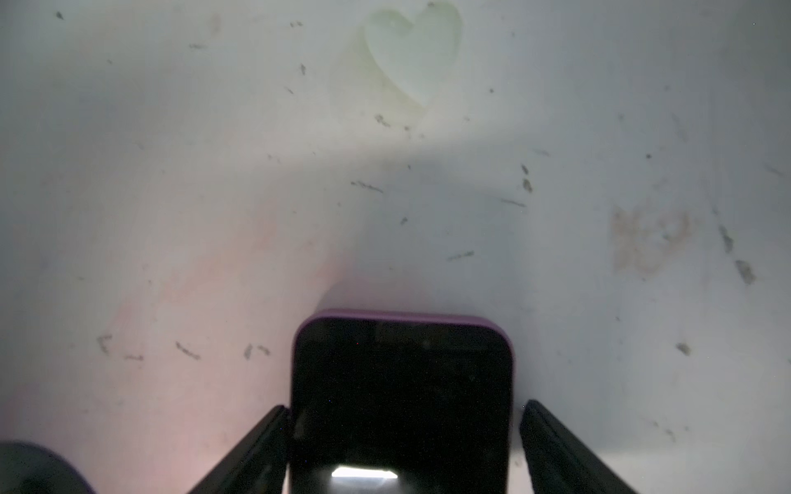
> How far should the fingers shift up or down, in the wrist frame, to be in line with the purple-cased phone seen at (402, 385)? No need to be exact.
Up by 15 mm.
